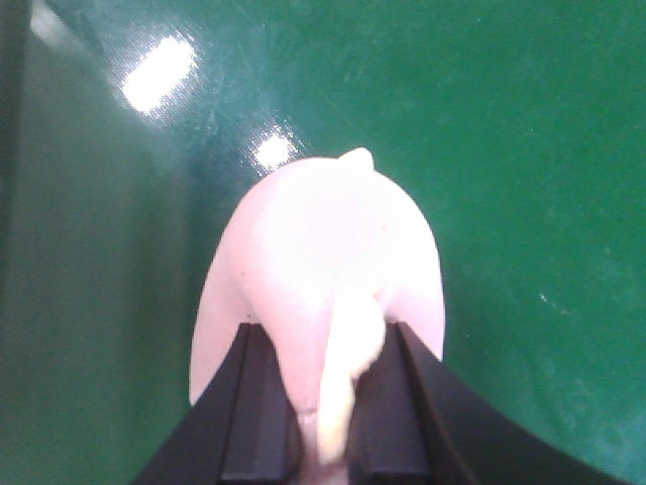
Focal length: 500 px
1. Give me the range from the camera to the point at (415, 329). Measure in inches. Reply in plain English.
The camera is separated from the point at (415, 329) by 4.7 inches.
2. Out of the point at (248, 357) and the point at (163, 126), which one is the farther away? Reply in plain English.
When the point at (248, 357) and the point at (163, 126) are compared by camera distance, the farther is the point at (163, 126).
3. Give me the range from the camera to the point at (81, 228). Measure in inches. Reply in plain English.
The distance from the camera to the point at (81, 228) is 7.6 inches.
